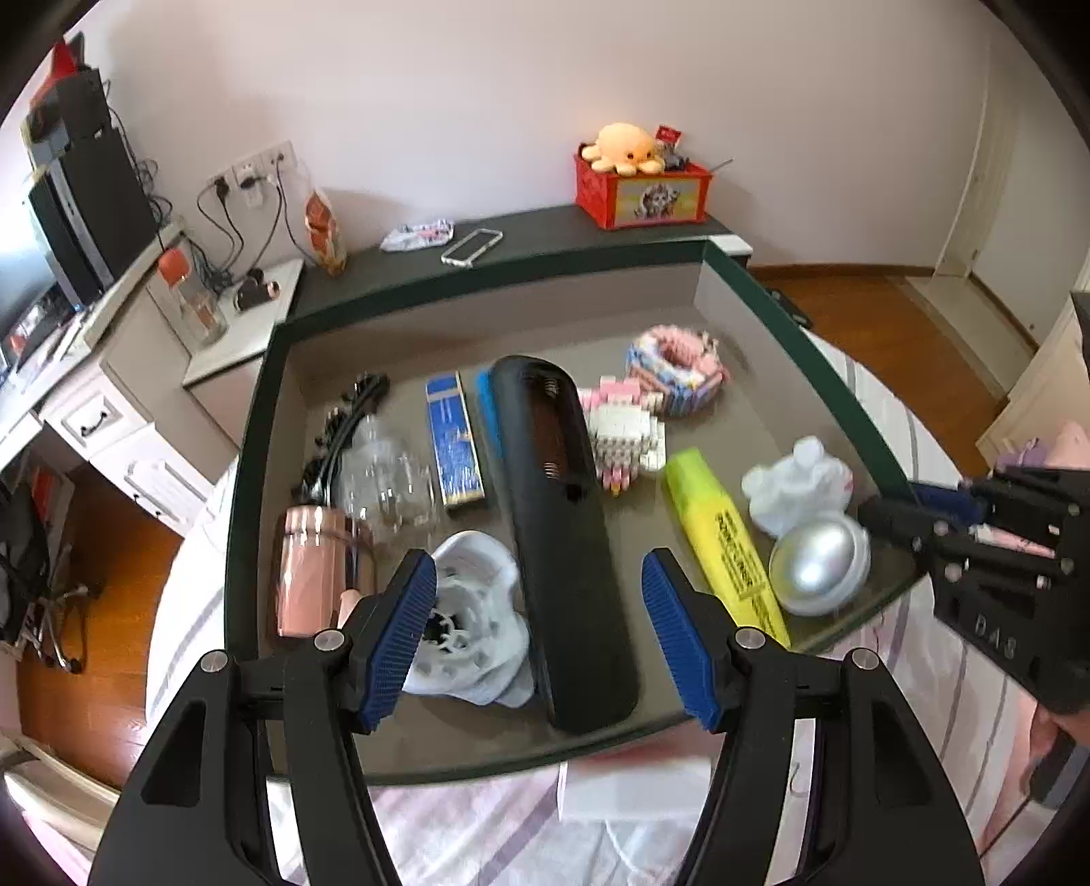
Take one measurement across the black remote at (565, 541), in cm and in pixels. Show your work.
Real span ≈ 3.4 cm
Edge pixels: (514, 554), (608, 531)
Span in the image = √((608 − 514)² + (554 − 531)²) = 97 px
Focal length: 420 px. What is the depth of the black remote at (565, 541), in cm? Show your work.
Distance from the camera = focal length × real span / span in the image = 420 × 3.4 / 97 = 14.7 cm
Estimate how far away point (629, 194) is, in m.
0.89
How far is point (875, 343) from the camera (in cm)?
129.4
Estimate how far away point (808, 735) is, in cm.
12.1
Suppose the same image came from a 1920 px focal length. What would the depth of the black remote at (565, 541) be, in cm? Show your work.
Distance from the camera = focal length × real span / span in the image = 1920 × 3.4 / 97 = 67.3 cm
